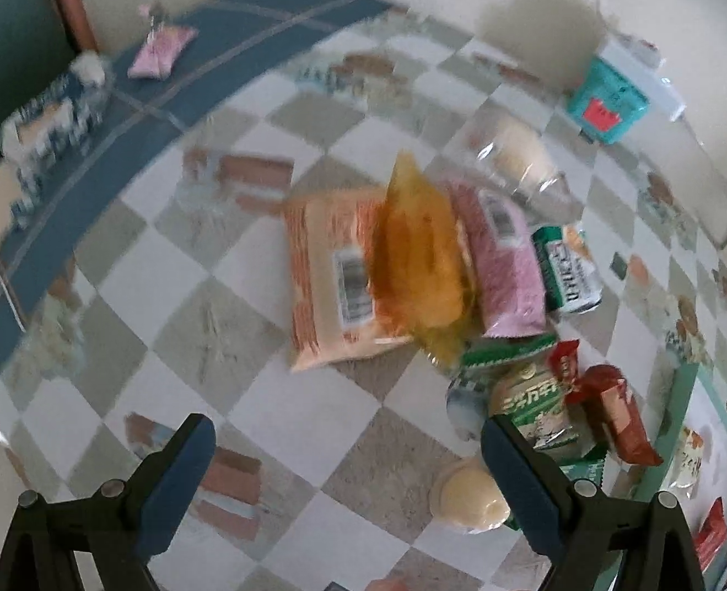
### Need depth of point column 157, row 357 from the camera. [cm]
17.2 centimeters

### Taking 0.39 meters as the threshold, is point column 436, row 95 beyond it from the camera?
no

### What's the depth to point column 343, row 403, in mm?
178 millimeters

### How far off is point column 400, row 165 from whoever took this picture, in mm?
176 millimeters

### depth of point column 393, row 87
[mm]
269 millimeters

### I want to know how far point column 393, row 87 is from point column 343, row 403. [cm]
27.0 centimeters

